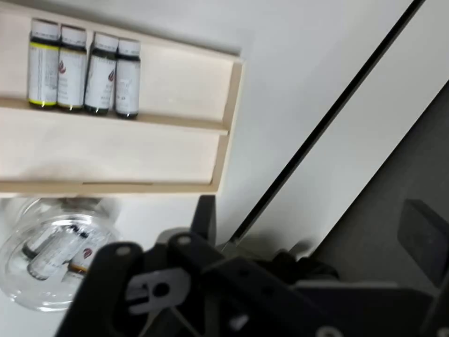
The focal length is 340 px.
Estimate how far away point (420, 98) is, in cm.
58.4
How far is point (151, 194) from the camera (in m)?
0.417
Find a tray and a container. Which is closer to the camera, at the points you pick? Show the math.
Tray: at (105, 152), depth ≈ 39.2 cm
Container: at (15, 282), depth ≈ 35.4 cm
Compare the depths: 35.4 < 39.2
Answer: container
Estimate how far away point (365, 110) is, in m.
0.540
